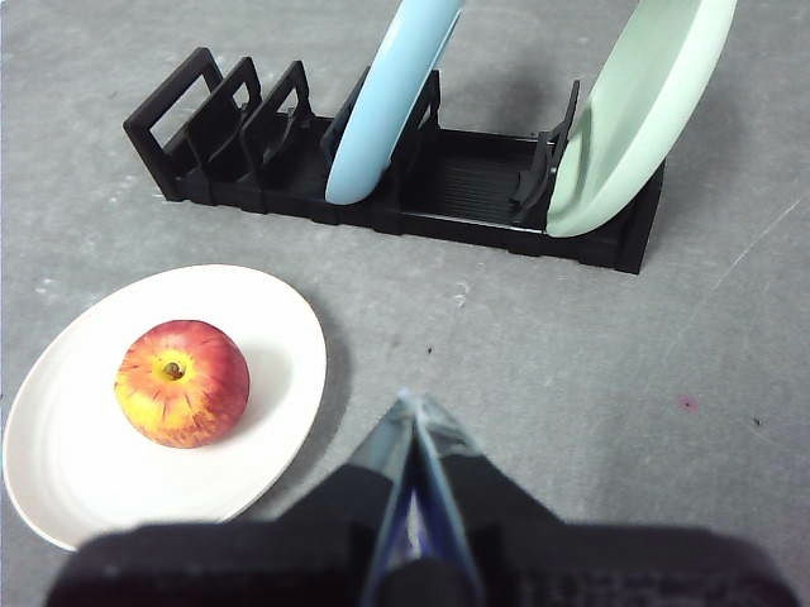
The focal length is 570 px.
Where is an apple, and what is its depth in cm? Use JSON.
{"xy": [184, 378], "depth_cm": 31.6}
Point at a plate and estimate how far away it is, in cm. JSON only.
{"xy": [420, 30], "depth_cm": 31.5}
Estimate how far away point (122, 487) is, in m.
0.339
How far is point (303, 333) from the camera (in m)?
0.381
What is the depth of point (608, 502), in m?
0.310
